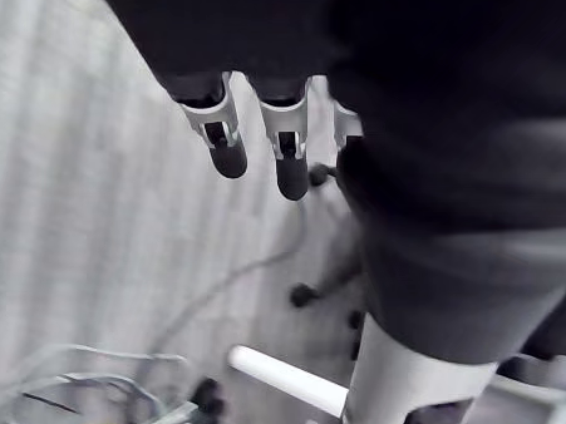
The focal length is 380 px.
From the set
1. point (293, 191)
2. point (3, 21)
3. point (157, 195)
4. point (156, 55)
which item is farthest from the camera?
point (157, 195)

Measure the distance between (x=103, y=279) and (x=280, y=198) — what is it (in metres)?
0.423

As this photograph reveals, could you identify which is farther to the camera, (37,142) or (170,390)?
(170,390)

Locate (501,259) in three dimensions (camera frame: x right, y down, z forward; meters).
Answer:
(0.037, 0.008, 0.059)

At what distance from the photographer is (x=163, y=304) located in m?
0.751

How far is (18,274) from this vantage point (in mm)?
598

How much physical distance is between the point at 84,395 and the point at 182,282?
241 mm

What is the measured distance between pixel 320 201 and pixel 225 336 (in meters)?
0.438

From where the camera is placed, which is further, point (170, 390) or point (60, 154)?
point (170, 390)

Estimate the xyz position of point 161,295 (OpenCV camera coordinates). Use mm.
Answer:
(-229, 161, 746)

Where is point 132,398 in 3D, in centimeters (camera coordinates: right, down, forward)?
(-27.4, 34.4, 71.1)

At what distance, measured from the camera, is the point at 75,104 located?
64.0cm

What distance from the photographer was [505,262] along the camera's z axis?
5.9 centimetres

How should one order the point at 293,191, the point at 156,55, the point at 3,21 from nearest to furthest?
the point at 156,55 → the point at 293,191 → the point at 3,21

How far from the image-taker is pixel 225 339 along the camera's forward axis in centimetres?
85.4

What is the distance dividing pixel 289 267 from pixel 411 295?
910 mm

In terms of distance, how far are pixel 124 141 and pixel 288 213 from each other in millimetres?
407

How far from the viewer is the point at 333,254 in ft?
3.656

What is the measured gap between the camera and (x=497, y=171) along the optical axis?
0.052m

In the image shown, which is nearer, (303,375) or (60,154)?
(60,154)

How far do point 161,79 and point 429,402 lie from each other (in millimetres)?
123

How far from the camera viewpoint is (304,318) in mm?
1044

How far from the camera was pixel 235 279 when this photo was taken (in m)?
0.865
